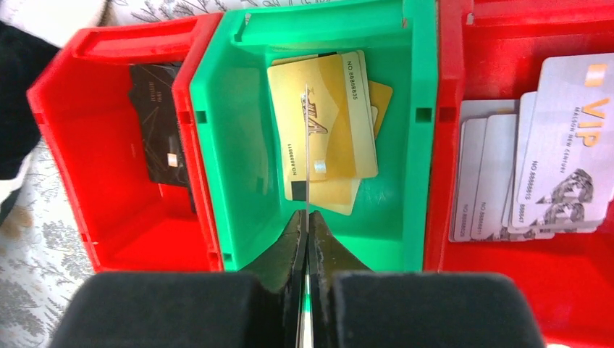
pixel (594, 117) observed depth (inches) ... 7
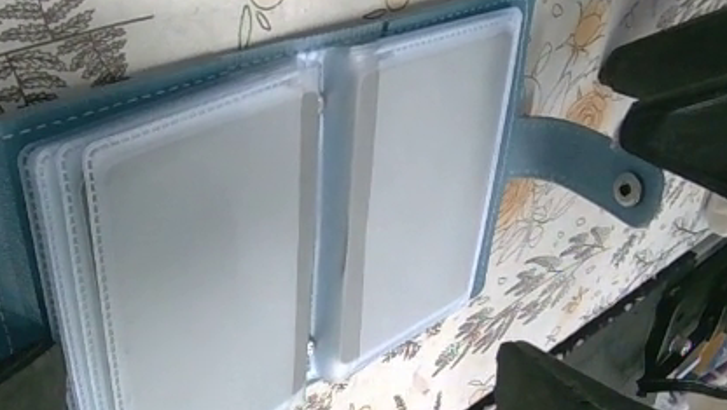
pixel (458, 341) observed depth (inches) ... 11
